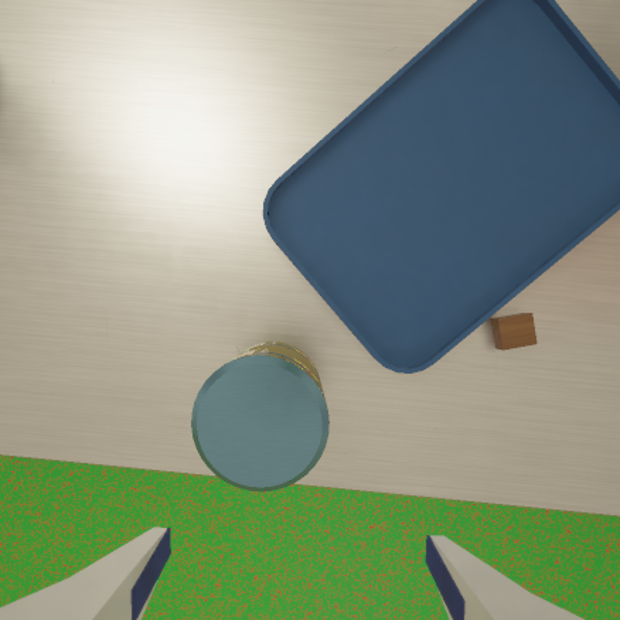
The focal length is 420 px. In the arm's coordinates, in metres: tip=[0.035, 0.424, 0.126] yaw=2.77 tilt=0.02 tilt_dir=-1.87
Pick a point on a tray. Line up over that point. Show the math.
Tray: at (463, 180)
Spot straight below the gripper: (299, 428)
Gap right in the image ≈ 0.117 m
Gap up in the image ≈ 0.160 m
Image right, in the arm's axes = (cos(yaw), sin(yaw)) = (cos(2.77), sin(2.77)) = (-0.932, 0.363)
Image up, in the arm's axes = (-sin(yaw), cos(yaw)) = (-0.363, -0.932)
Move = gap right × image right + gap up × image up = 0.117 × (-0.932, 0.363) + 0.160 × (-0.363, -0.932) = (-0.167, -0.107) m
New position = tip + move = (0.035, 0.424) + (-0.167, -0.107) = (-0.132, 0.317) m
Length of the move = √((-0.167)² + (-0.107)²) = 0.198 m
Already lined up (within 0.02 m)? 0.198 ≥ 0.02, so no
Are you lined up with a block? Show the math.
Block: at (514, 331)
Spot straight below the gripper: (299, 428)
Gap right in the image ≈ 0.156 m
Gap up in the image ≈ 0.050 m
Image right, in the arm's axes = (cos(yaw), sin(yaw)) = (cos(2.77), sin(2.77)) = (-0.932, 0.363)
Image up, in the arm's axes = (-sin(yaw), cos(yaw)) = (-0.363, -0.932)
Move = gap right × image right + gap up × image up = 0.156 × (-0.932, 0.363) + 0.050 × (-0.363, -0.932) = (-0.164, 0.010) m
New position = tip + move = (0.035, 0.424) + (-0.164, 0.010) = (-0.129, 0.434) m
Length of the move = √((-0.164)² + 0.010²) = 0.164 m
Lined up (within 0.02 m)? 0.164 ≥ 0.02, so no
